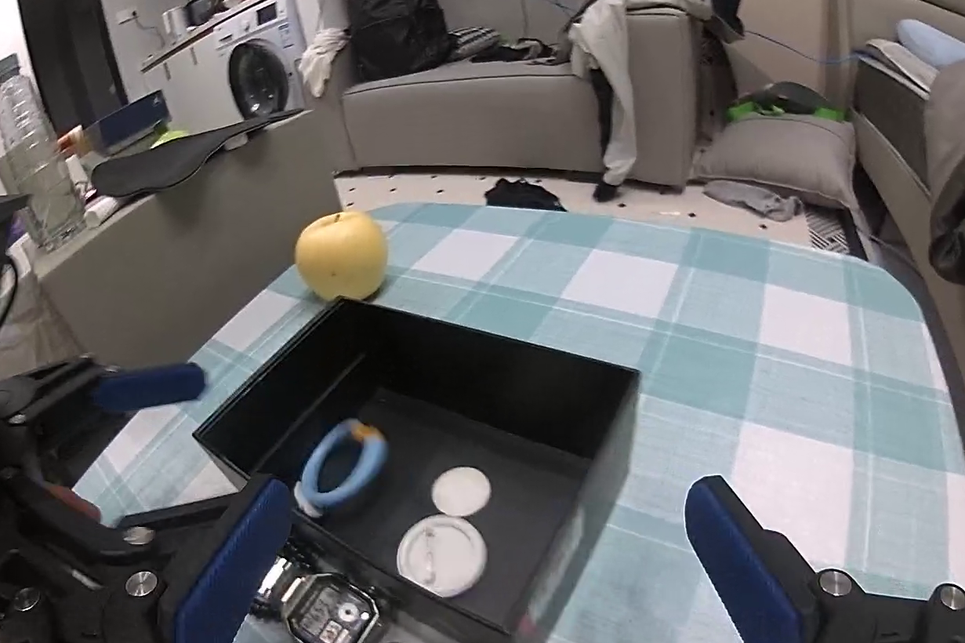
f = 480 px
How much is the distance from the white disc seen at [462, 489] to the white pin badge seen at [440, 556] (metres)? Roughly is fine. Leave out the unit.
0.04
How much is the distance from the yellow apple seen at [342, 254] to the steel watch seen at [330, 616] (metres)? Roughly is fine. Leave out the unit.
0.26
How far into the scene is the yellow apple seen at [342, 254], counting from the camera (metres)? Roughly is fine. Leave out the unit.
0.35
Let's figure out how wide the white disc seen at [462, 489] is. In metres, please. Roughly is fine. Leave out the unit.
0.03
